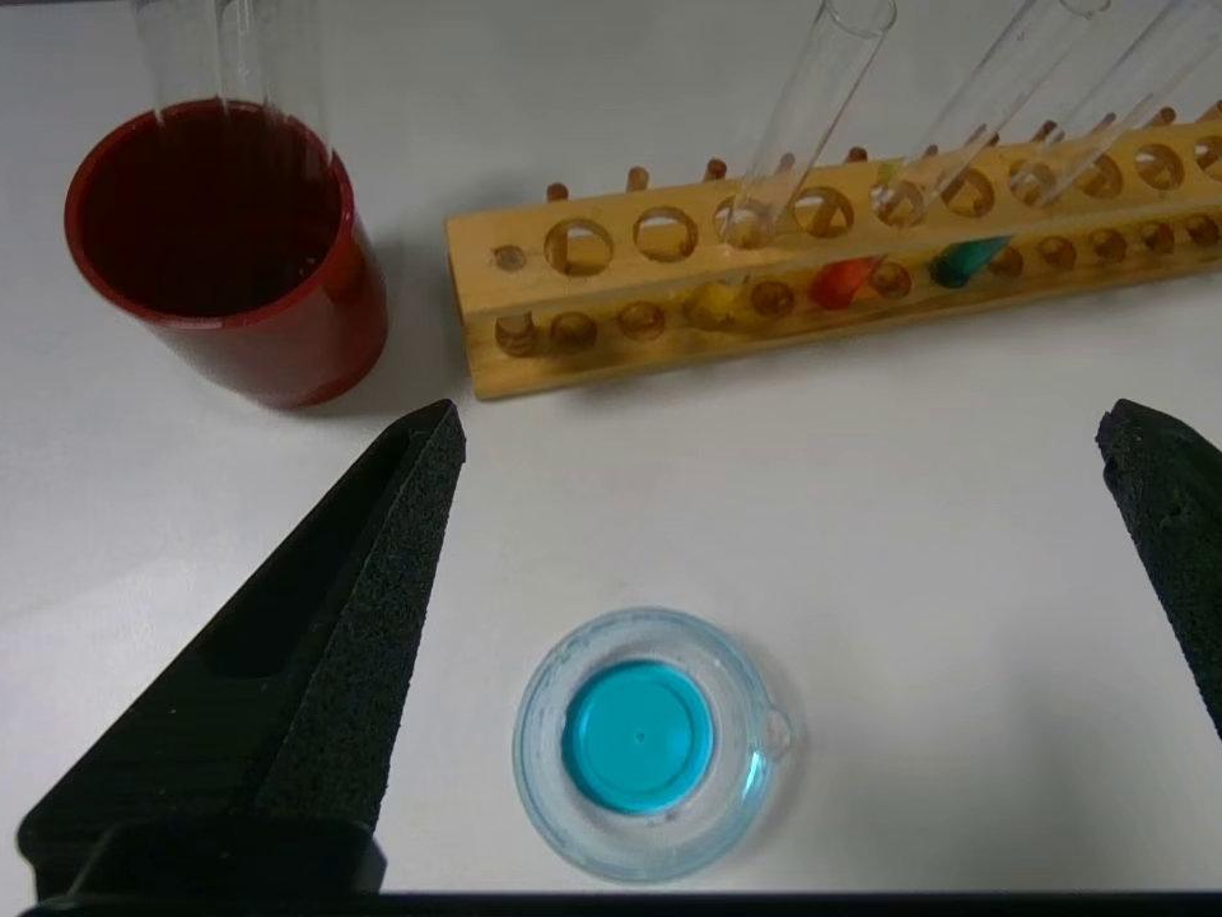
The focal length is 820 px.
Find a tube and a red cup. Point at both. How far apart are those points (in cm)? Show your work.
Tube: at (932, 167), depth: about 28.2 cm
Red cup: at (219, 243), depth: about 29.9 cm
Offset across the image: about 25.8 cm
Depth offset = 29.9 - 28.2 = 1.7 cm
Straight-line distance = sqrt(offset across the image^2 + depth offset^2) = sqrt(25.8^2 + 1.7^2) = 25.9 cm
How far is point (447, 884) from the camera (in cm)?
29.3
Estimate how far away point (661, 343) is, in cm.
35.0
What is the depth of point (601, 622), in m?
0.313
